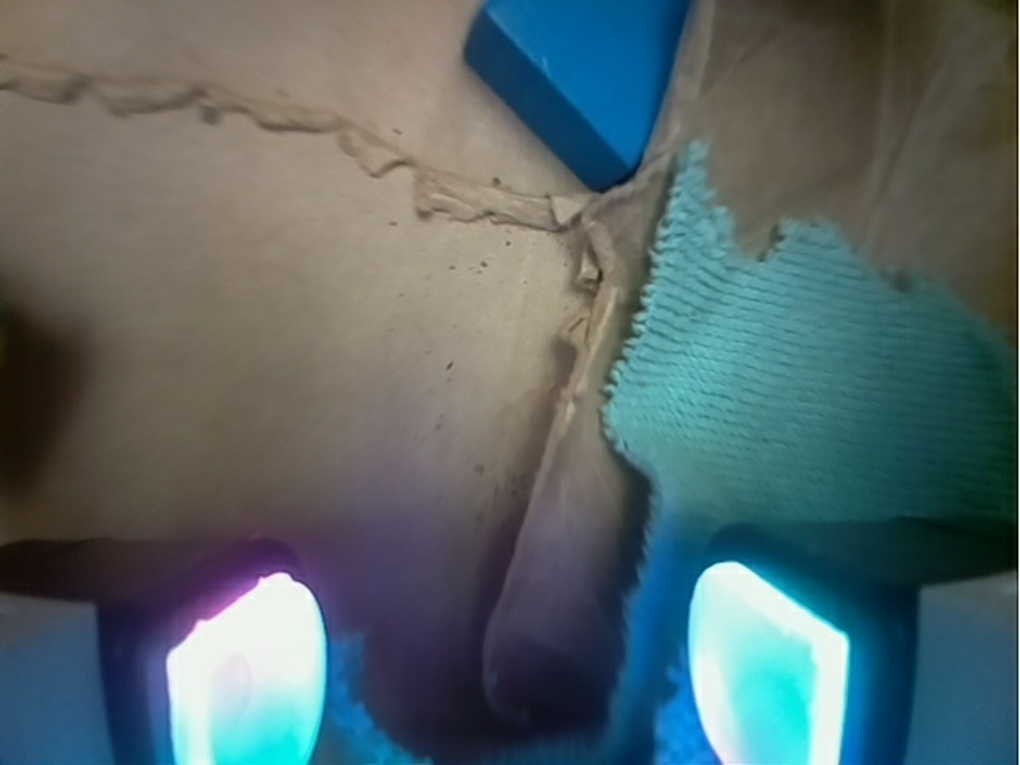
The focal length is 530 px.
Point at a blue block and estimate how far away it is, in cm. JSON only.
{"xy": [582, 67], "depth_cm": 6.8}
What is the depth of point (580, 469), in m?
0.088
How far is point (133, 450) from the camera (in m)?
0.075
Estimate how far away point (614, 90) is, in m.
0.069
